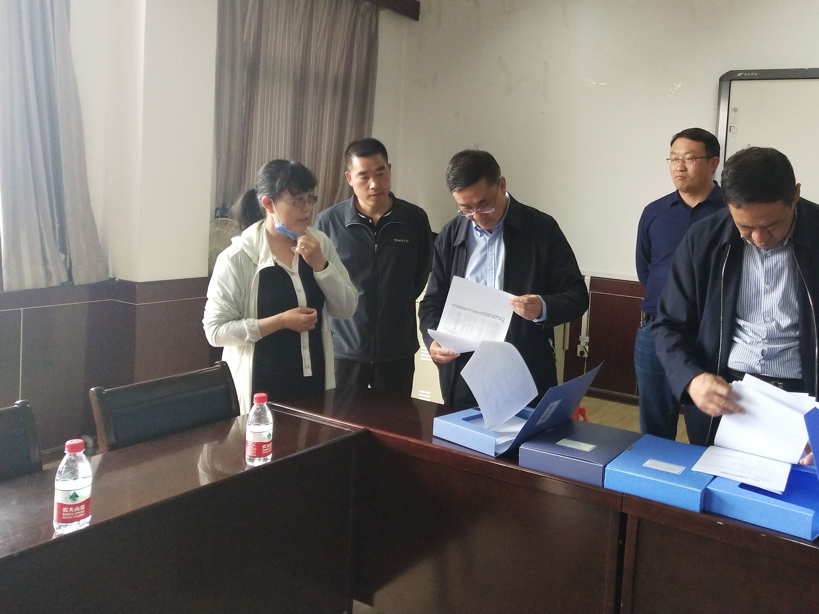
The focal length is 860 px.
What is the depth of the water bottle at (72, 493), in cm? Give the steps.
Opposite edges: (74, 439), (71, 531)
Physical size ≈ 17.8 cm
Size in the image = √((74 − 71)² + (531 − 439)²) = 92 px
Depth = focal length × physical size / size in the image = 860 × 17.8 / 92 = 166.4 cm
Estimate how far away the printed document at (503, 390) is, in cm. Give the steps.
Opposite edges: (481, 341), (514, 415)
Physical size ≈ 22.4 cm
Size in the image = √((514 − 481)² + (415 − 341)²) = 81 px
Depth = focal length × physical size / size in the image = 860 × 22.4 / 81 = 237.8 cm
